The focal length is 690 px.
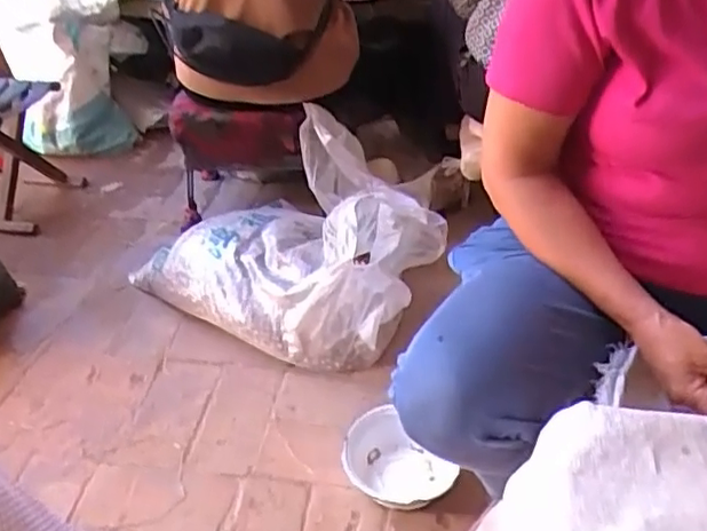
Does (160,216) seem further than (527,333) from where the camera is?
Yes

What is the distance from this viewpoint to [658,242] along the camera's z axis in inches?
28.81

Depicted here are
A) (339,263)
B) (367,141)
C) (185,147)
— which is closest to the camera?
(339,263)

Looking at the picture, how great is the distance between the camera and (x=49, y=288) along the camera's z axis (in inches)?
58.74

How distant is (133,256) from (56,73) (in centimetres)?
52.1

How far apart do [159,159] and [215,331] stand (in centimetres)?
68.0

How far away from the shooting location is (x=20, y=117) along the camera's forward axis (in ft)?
5.092

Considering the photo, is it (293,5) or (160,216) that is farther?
(160,216)

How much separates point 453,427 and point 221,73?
2.749ft

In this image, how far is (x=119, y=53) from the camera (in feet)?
5.994

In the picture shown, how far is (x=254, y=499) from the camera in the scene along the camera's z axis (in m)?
1.003

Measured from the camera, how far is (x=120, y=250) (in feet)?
4.925

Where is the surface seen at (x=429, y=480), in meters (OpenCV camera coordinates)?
(0.116, 0.326, 1.047)

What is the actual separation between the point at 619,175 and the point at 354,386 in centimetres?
62.7

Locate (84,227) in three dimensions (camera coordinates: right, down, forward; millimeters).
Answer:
(-613, -87, 1568)

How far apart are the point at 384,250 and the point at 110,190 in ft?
2.503

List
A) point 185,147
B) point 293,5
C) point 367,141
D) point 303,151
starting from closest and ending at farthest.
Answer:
point 293,5 < point 303,151 < point 185,147 < point 367,141

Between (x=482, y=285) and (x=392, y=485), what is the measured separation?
0.473 m

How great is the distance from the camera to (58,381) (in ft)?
3.889

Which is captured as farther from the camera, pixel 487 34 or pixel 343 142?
pixel 343 142

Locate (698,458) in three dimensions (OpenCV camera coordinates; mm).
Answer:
(288, 161, 575)

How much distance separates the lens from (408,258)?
131.5 cm

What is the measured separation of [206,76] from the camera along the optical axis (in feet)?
4.053
